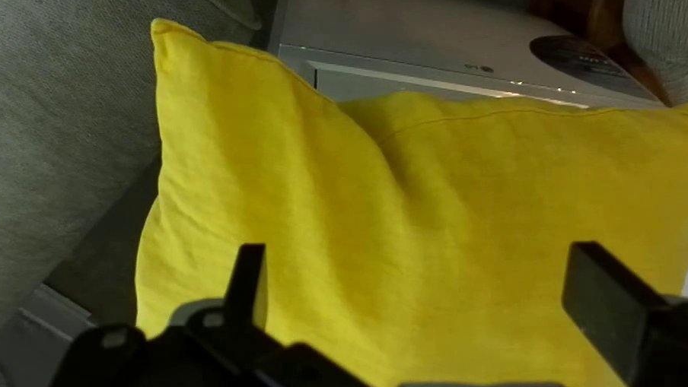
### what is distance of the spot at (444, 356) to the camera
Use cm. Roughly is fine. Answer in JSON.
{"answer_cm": 33}

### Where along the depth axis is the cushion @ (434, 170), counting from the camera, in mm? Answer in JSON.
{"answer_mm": 327}

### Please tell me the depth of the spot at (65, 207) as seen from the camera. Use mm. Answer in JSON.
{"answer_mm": 601}

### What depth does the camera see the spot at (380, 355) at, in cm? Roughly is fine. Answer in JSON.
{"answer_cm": 33}

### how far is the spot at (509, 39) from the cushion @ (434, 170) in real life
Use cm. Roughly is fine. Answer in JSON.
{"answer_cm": 55}

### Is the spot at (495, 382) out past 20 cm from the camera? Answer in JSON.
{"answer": true}

